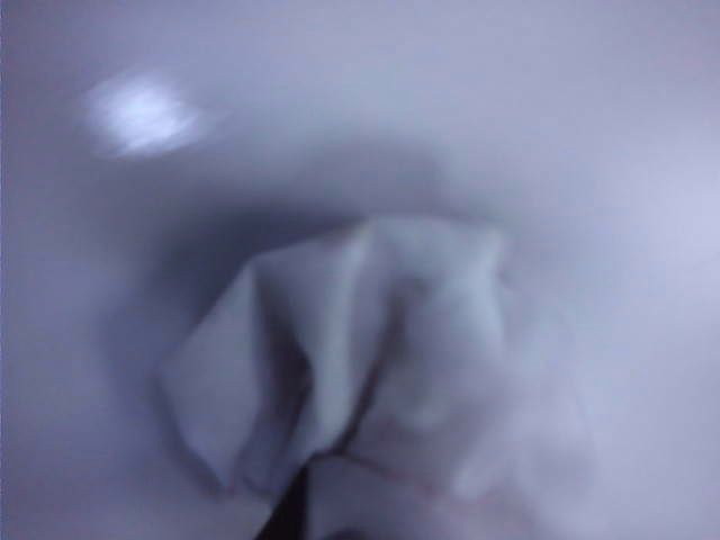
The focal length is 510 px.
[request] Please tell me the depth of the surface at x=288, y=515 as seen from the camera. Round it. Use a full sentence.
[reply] In this image, the depth of the surface at x=288, y=515 is roughly 8 cm.
